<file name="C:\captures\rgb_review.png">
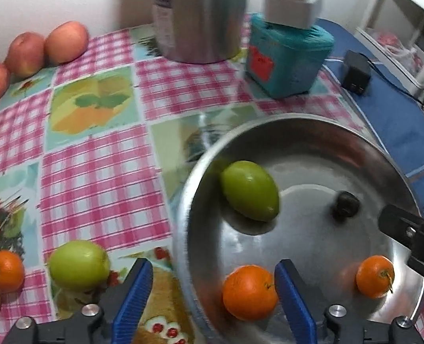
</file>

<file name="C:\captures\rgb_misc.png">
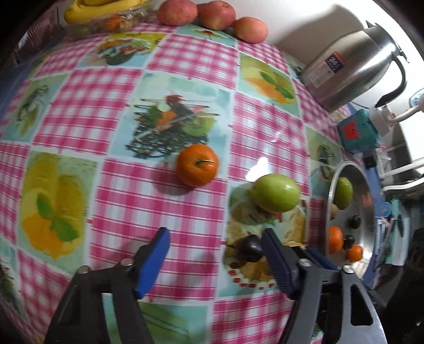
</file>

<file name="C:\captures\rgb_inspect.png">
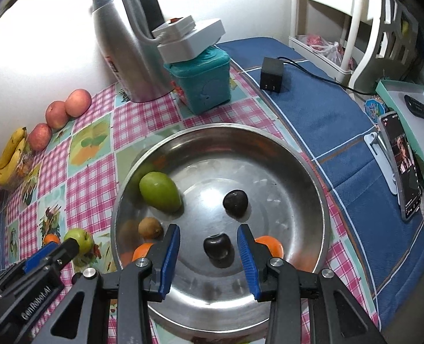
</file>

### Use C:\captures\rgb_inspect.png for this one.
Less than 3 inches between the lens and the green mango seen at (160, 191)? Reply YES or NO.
NO

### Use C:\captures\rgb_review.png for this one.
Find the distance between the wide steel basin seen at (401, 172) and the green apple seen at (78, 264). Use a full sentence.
The segment joining the wide steel basin seen at (401, 172) and the green apple seen at (78, 264) has a length of 11.7 inches.

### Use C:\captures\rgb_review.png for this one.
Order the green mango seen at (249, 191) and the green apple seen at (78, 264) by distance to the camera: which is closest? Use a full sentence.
Depth-wise, of the green mango seen at (249, 191) and the green apple seen at (78, 264), the nearer is the green apple.

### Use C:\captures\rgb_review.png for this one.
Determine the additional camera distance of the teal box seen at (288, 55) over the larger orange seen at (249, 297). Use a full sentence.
Along the optical axis, the teal box seen at (288, 55) lies beyond the larger orange seen at (249, 297) by 3.2 inches.

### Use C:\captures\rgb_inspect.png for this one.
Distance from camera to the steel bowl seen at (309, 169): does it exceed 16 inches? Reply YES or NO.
NO

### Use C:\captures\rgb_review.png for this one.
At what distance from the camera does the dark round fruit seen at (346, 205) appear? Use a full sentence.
The z-distance from the camera to the dark round fruit seen at (346, 205) is 7.5 inches.

